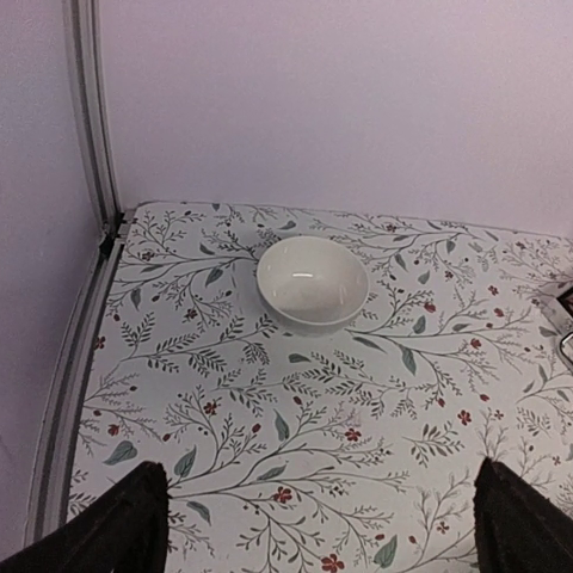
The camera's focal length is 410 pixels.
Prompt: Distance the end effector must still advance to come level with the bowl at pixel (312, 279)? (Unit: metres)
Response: The gripper's remaining advance to be level with the bowl at pixel (312, 279) is 0.350 meters.

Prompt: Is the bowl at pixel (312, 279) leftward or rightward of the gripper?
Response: Relative to the end effector, the bowl at pixel (312, 279) falls on the left.

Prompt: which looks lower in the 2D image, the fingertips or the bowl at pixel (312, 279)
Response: The fingertips are lower in the 2D image.

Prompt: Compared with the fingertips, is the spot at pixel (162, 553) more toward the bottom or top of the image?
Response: The spot at pixel (162, 553) is closer to the bottom edge than the fingertips.

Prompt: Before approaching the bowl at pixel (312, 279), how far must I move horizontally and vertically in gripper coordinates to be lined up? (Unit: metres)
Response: To center the bowl at pixel (312, 279) on the tool axis, the gripper moves 0.010 meters to the left and 0.108 meters down.

